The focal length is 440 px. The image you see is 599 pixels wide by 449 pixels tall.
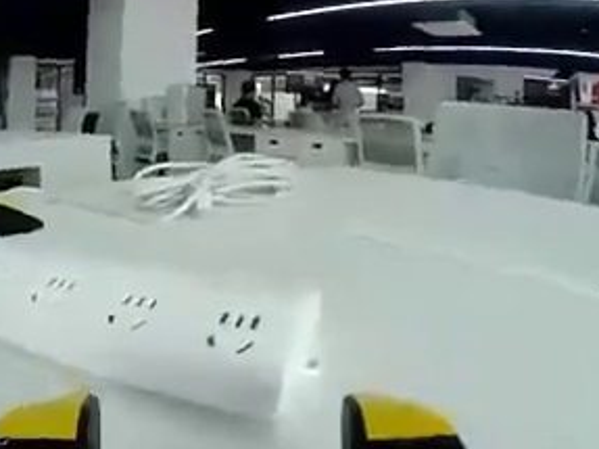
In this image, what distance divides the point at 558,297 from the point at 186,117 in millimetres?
3801

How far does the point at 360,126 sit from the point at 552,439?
8.617 ft

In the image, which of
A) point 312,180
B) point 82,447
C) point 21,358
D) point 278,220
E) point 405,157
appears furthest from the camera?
point 405,157

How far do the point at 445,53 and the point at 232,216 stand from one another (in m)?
4.928

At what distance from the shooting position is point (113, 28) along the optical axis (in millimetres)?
3829

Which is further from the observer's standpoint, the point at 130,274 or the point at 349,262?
the point at 349,262

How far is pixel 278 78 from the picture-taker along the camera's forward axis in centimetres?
504.6

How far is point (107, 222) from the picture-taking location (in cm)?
42.3

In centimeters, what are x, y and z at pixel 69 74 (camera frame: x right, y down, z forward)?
(-298.3, -201.4, 501.9)

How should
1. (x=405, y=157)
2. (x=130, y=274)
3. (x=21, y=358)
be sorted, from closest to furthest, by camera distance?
(x=21, y=358) < (x=130, y=274) < (x=405, y=157)

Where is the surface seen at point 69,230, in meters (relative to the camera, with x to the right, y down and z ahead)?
(-0.220, 0.007, 0.384)

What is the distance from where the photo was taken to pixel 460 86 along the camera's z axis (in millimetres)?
4599

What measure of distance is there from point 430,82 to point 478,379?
5.060 metres

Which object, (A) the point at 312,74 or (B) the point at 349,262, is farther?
(A) the point at 312,74

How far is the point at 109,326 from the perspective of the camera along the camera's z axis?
0.568ft

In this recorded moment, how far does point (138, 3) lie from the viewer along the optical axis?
3819 millimetres

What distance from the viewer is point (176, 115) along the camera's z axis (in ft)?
12.422

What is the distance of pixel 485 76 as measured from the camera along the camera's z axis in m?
4.468

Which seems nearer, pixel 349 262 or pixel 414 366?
pixel 414 366

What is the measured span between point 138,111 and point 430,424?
13.724 feet

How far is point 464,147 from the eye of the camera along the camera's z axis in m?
1.185

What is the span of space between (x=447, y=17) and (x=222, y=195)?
496.7 centimetres

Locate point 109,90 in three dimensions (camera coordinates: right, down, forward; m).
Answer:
(-1.840, -1.330, 3.911)
